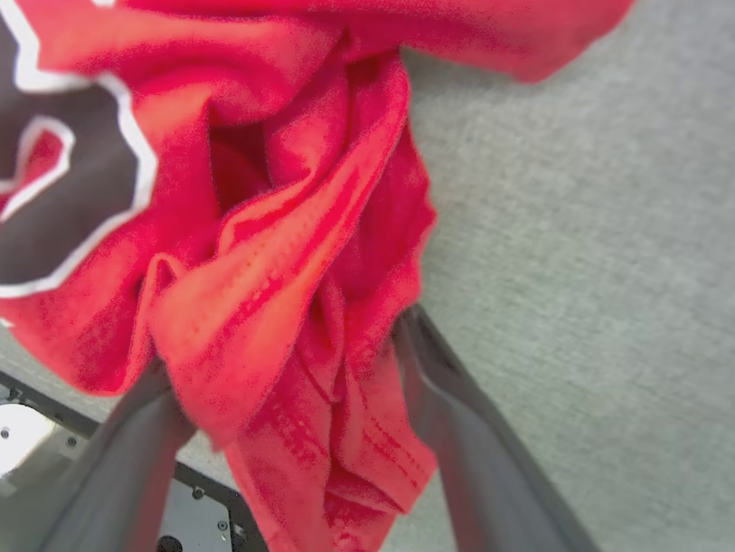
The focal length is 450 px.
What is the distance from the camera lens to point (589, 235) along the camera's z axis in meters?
0.120

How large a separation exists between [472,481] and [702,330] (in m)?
0.090

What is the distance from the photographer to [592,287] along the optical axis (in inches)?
4.80

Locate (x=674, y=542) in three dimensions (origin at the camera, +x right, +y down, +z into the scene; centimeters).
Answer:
(9.0, 7.8, 13.7)

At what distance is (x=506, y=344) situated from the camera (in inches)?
4.90

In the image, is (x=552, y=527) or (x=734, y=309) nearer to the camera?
(x=552, y=527)

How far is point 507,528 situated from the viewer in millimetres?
64

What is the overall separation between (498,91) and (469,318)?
57 millimetres

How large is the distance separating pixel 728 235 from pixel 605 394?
0.049 m

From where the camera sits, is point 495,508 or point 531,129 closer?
point 495,508

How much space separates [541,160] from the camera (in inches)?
4.58

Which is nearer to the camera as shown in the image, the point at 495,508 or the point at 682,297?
the point at 495,508

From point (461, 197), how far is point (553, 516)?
0.247 feet

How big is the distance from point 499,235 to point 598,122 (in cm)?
3.5

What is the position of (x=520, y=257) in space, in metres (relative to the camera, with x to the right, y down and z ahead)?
(0.038, -0.005, 0.120)

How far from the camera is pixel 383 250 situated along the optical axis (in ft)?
0.364

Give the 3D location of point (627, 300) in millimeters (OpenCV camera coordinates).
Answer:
(66, 6, 123)

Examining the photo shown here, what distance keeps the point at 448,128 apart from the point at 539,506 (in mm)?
85

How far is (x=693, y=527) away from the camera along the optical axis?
0.445 feet

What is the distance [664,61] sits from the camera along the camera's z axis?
11.3 centimetres

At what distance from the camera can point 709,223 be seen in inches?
4.72
